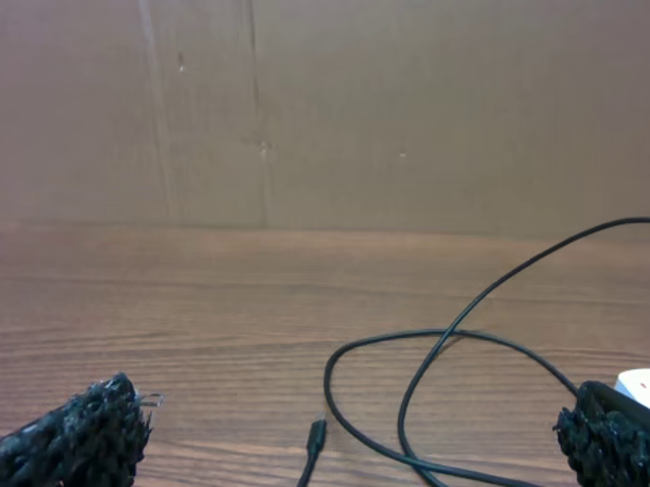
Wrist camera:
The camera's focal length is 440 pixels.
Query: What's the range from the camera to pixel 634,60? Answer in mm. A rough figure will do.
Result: 500 millimeters.
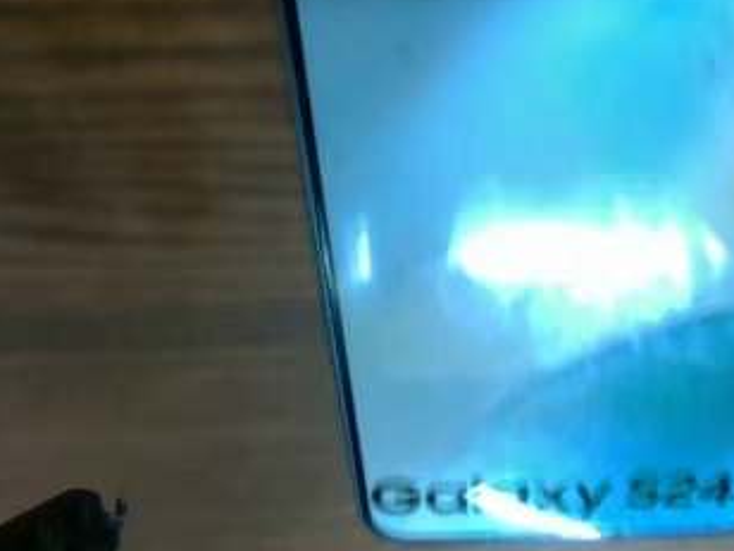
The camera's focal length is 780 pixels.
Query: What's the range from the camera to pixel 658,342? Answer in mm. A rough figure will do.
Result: 112 millimeters.
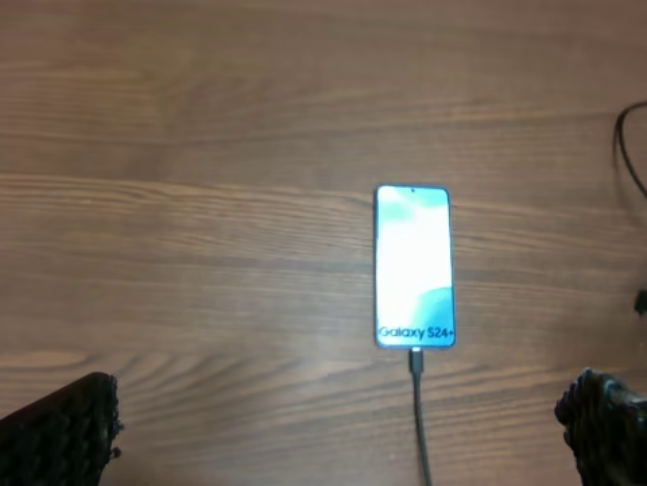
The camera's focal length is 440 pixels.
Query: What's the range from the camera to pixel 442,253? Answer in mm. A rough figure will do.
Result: 427 millimeters.
